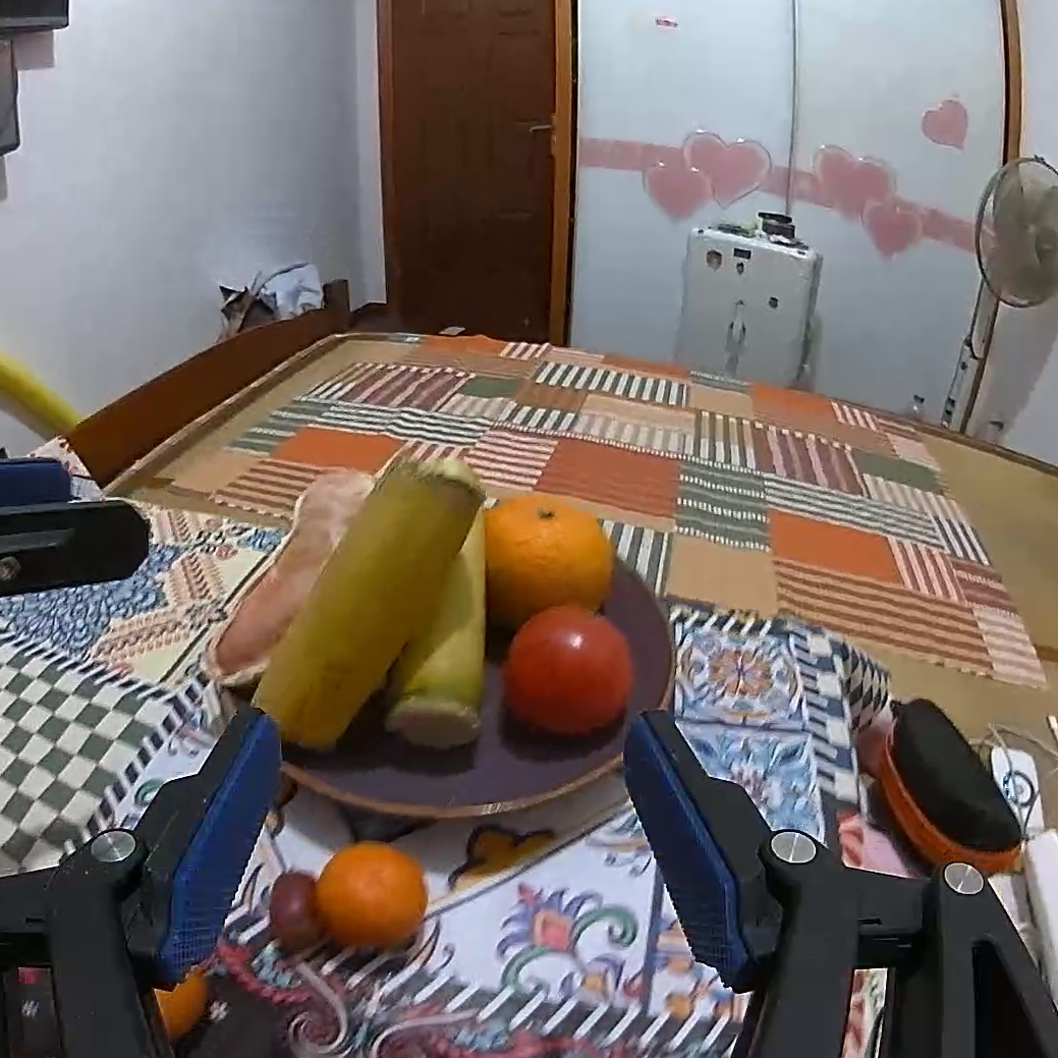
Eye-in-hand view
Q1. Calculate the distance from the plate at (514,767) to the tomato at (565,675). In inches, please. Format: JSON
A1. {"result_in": 1.5}

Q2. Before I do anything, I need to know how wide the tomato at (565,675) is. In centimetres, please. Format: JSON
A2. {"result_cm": 4.6}

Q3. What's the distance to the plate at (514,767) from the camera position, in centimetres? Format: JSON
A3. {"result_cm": 22.0}

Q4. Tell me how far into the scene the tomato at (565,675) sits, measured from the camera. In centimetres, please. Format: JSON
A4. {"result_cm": 21.5}

